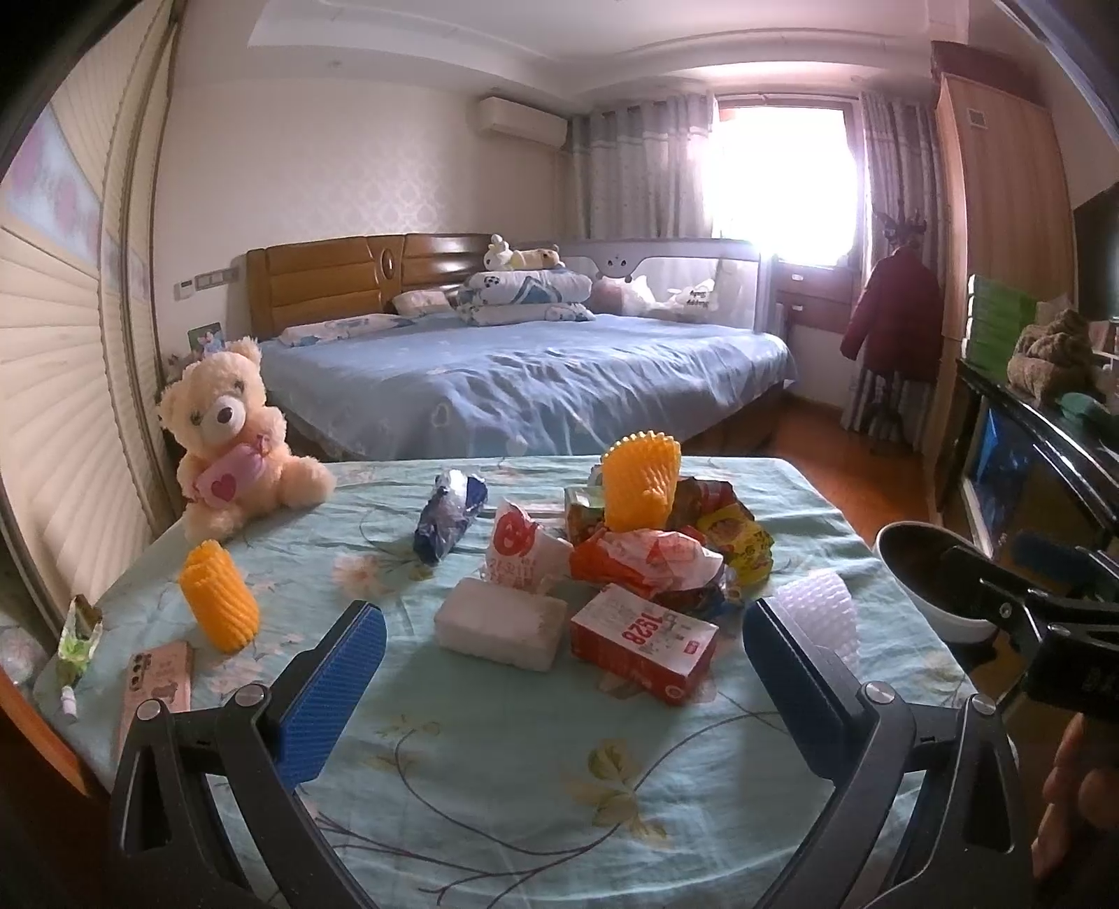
Between the headboard @ (347, 275) and the teddy bear @ (238, 471), what's closest to the camera?

the teddy bear

Between the blue foil wrapper @ (456, 500) and the light green flowered cloth @ (472, 781), what's closest to the camera?

the light green flowered cloth

gripper aperture needed for the blue foil wrapper @ (456, 500)?

43 mm

What's the spatial distance between the headboard @ (347, 275) and the light green flowered cloth @ (472, 781)?

2540 mm

